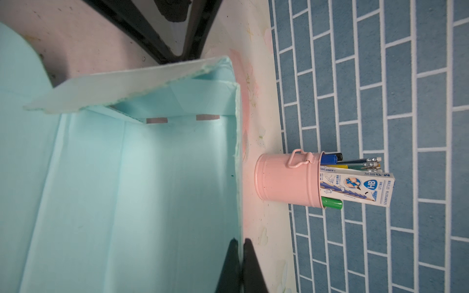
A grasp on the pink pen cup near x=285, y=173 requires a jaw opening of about 11.4 cm.
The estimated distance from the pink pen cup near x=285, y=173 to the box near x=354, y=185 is 10.8 cm.
